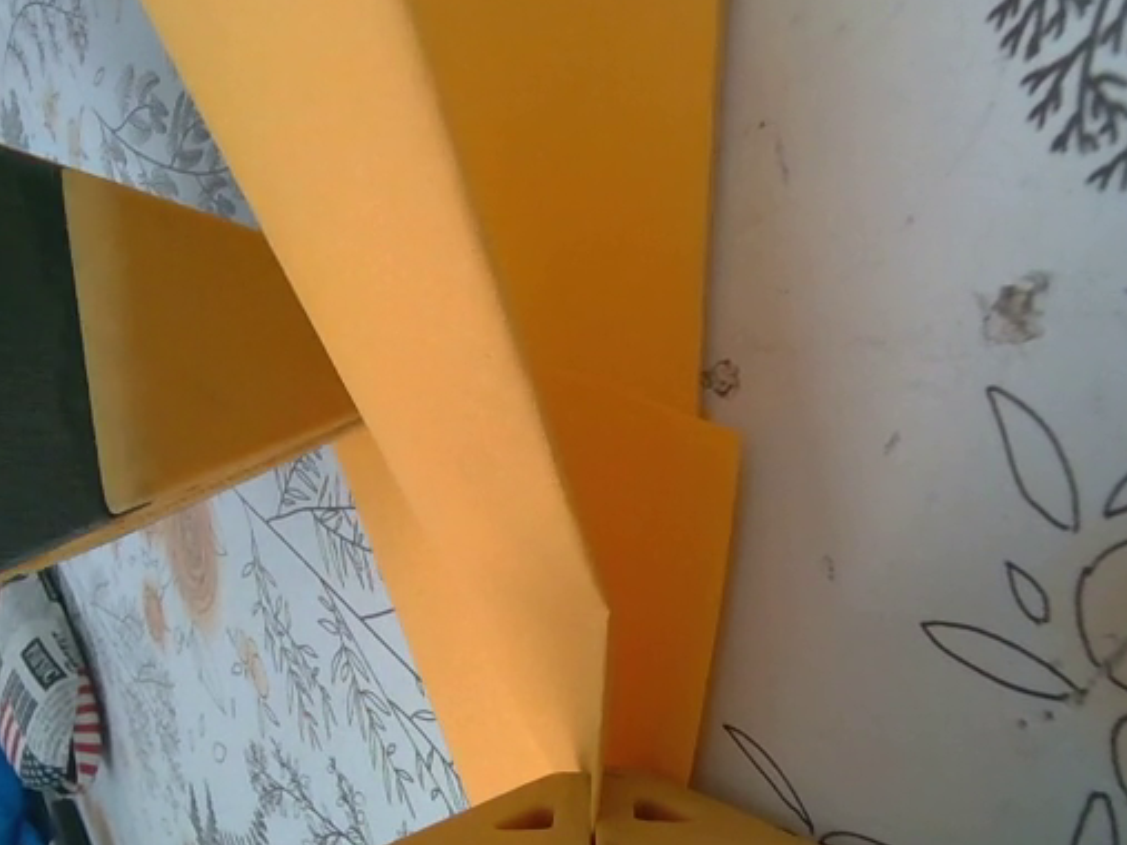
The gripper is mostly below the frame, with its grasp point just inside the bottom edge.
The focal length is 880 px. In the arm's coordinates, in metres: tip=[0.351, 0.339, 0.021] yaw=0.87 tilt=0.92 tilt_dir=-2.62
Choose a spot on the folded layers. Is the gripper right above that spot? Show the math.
Folded layers: at (545, 299)
Spot straight below the gripper: (631, 799)
Offset right in the image ≈ 0.004 m
Offset up in the image ≈ 0.053 m
Image right, in the arm's axes = (cos(yaw), sin(yaw)) = (cos(0.87), sin(0.87)) = (0.645, 0.764)
Image up, in the arm's axes = (-sin(yaw), cos(yaw)) = (-0.764, 0.645)
Move = offset right * image right + offset up * image up = 0.004 * (0.645, 0.764) + 0.053 * (-0.764, 0.645) = (-0.038, 0.037) m
New position = tip + move = (0.351, 0.339) + (-0.038, 0.037) = (0.313, 0.376) m
Length of the move = sqrt((-0.038)^2 + 0.037^2) = 0.053 m
Lined up (within 0.02 m)? 0.053 >= 0.02, so no
